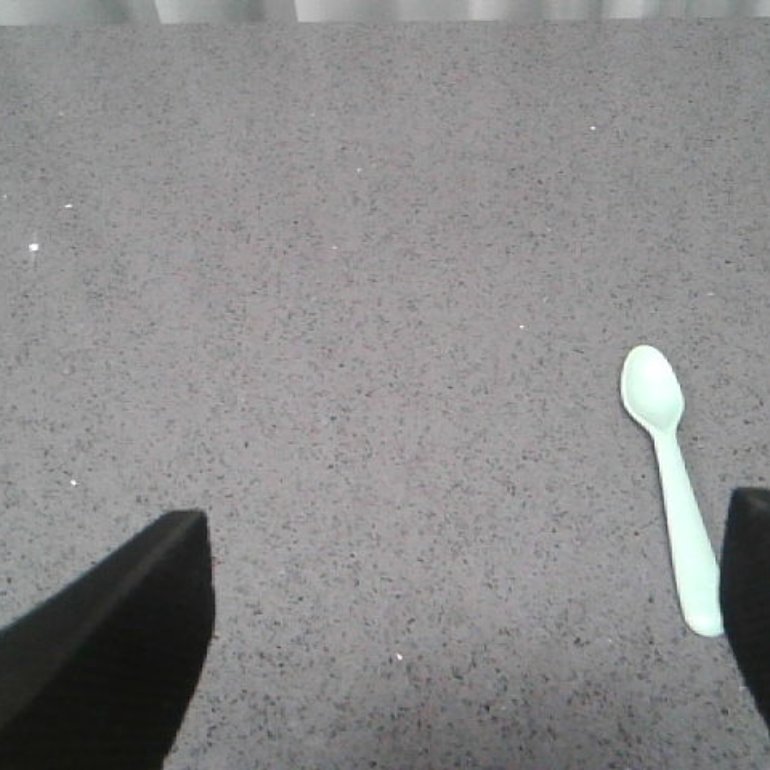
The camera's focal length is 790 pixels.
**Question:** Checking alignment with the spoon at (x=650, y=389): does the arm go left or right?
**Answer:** right

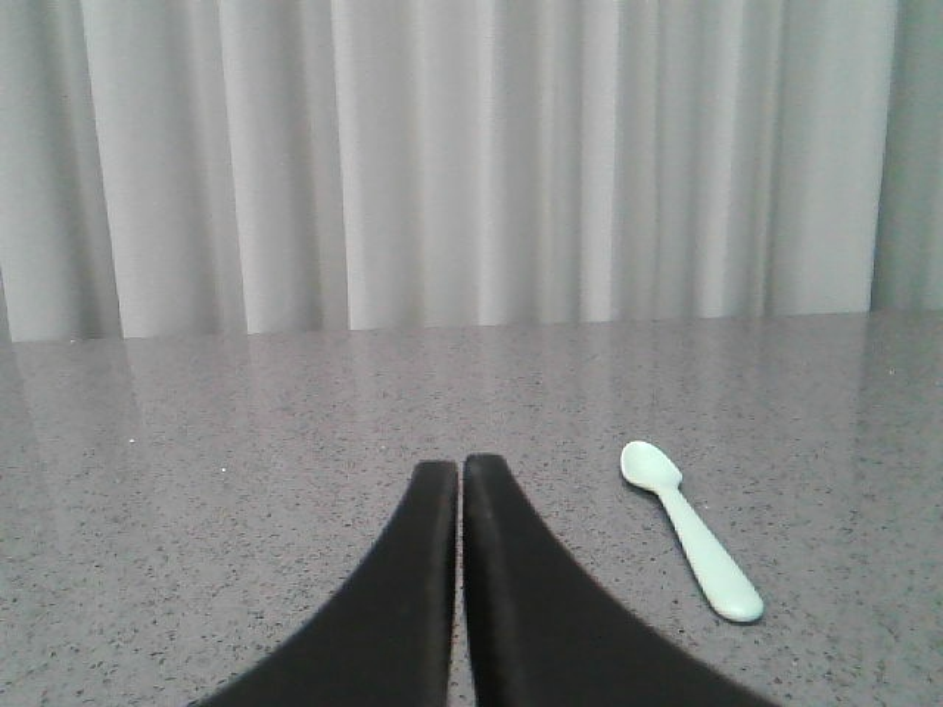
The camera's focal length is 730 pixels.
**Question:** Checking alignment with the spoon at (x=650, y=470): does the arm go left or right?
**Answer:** right

